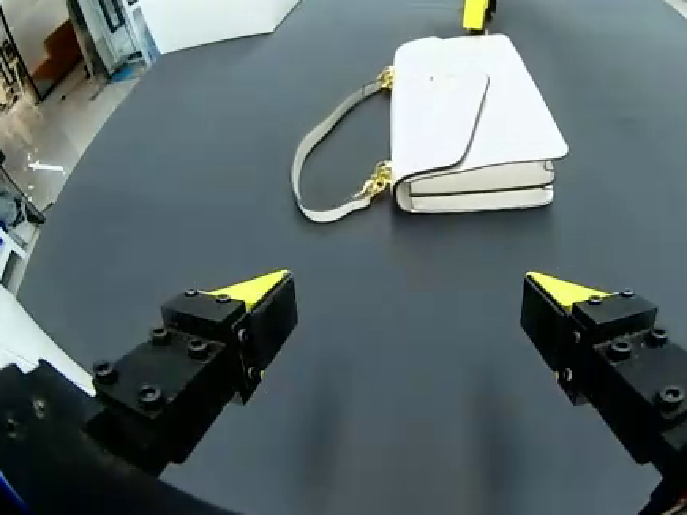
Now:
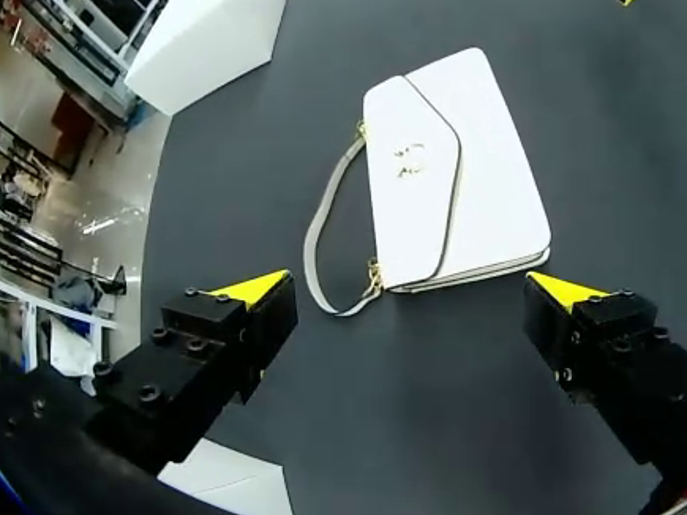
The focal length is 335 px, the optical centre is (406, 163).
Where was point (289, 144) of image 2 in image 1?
[262, 95]
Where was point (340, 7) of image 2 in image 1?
[350, 11]
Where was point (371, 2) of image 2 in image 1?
[379, 14]
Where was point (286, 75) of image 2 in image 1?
[286, 47]
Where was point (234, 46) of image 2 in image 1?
[247, 7]
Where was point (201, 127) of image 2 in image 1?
[187, 68]
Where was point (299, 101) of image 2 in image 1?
[285, 67]
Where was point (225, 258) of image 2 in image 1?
[159, 173]
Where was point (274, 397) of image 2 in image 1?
[146, 318]
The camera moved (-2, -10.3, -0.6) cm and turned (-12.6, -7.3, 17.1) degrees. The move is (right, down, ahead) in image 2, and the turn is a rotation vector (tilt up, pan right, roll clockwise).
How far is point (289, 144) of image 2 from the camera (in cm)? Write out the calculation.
Match in image 1: (262, 95)
Lens distortion: too large to triangulate
Depth: about 41.8 cm
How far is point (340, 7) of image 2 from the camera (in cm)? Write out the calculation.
Match in image 1: (350, 11)
Lens distortion: too large to triangulate
Depth: about 53.5 cm
